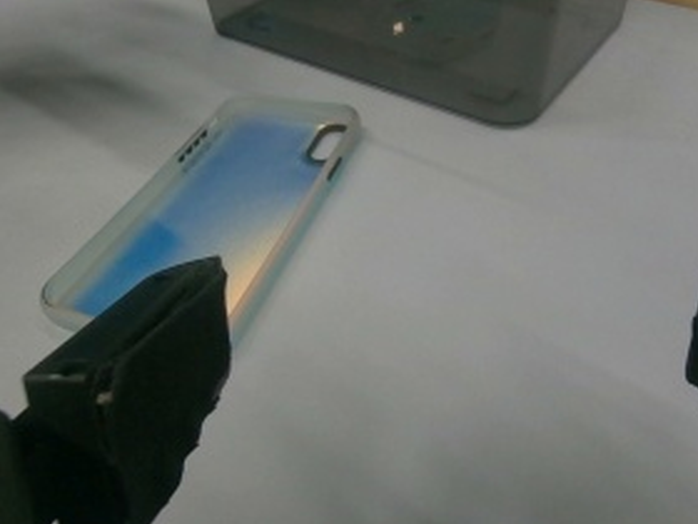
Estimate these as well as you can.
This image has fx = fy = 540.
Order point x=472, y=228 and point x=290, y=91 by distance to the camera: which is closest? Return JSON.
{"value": "point x=472, y=228"}
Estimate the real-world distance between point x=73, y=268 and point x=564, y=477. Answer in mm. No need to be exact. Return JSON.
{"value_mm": 193}
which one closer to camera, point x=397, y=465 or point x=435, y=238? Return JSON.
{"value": "point x=397, y=465"}
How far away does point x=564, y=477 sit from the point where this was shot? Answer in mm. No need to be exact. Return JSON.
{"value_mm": 149}
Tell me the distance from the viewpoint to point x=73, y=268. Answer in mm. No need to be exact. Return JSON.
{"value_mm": 223}
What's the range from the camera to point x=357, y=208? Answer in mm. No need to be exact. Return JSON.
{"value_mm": 234}
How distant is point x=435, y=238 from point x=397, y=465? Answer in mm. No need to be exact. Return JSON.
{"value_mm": 93}
